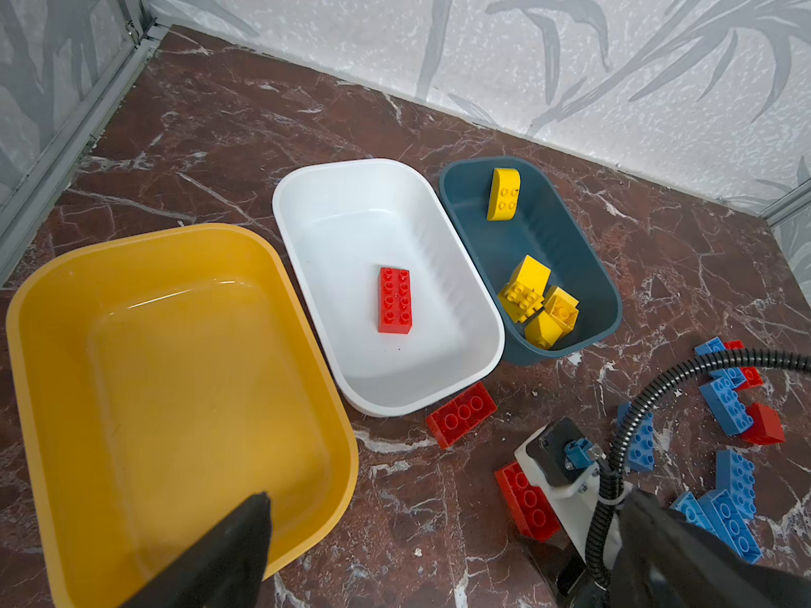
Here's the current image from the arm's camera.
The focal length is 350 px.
the yellow tub at <179, 403> is the destination; in depth from the camera, the white container at <361, 217> goes closer
Horizontal move in the image needed to bring the yellow tub at <179, 403> to the white container at <361, 217>: right.
Left/right direction to push the yellow tub at <179, 403> to the red lego at <463, 414>: right.
Looking at the image, the white container at <361, 217> is positioned relative to the yellow tub at <179, 403> in this vertical direction: up.
Sliding the red lego at <463, 414> over to the white container at <361, 217> would move it in the image in this vertical direction: up.
